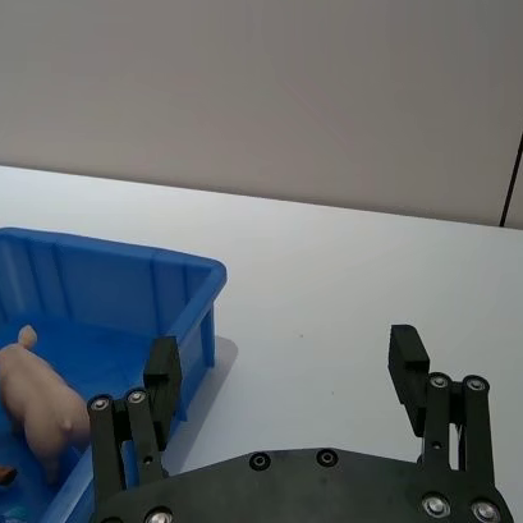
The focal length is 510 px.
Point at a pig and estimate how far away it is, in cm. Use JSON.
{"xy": [44, 408], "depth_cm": 24.6}
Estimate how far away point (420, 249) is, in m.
0.473
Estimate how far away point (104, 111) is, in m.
0.577
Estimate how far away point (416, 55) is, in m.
0.464
